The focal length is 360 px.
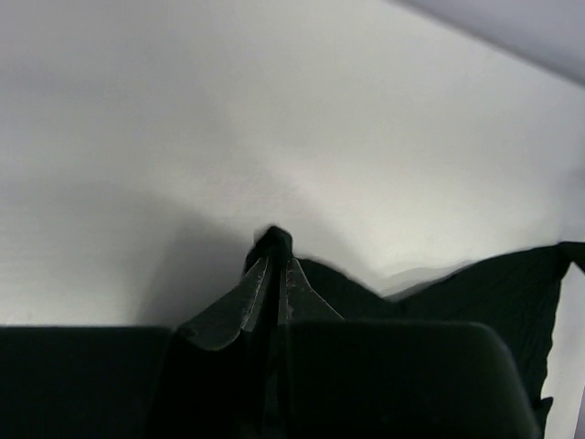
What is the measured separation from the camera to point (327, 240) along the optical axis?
28.1 cm

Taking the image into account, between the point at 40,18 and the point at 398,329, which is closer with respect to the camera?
the point at 398,329

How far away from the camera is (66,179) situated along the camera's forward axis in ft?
0.589

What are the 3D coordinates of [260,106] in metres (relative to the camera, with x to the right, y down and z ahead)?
(-0.018, -0.076, 0.229)

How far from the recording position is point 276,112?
0.236m

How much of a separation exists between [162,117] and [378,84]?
0.170 metres

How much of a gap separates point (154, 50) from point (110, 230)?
0.330 feet

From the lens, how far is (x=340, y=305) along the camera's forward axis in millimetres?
289

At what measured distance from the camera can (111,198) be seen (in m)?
0.193

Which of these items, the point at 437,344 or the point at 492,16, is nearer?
the point at 437,344

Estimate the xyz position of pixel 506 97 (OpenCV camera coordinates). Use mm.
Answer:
(234, -137, 379)

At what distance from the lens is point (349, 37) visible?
0.840 ft

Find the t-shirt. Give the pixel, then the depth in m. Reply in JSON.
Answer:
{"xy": [494, 293], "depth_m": 0.435}

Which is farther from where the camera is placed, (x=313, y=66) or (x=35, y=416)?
(x=313, y=66)

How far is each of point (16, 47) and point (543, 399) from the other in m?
0.761

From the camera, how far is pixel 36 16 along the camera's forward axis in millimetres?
161

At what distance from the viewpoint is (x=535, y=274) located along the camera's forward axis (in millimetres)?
490

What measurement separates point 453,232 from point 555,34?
224 millimetres
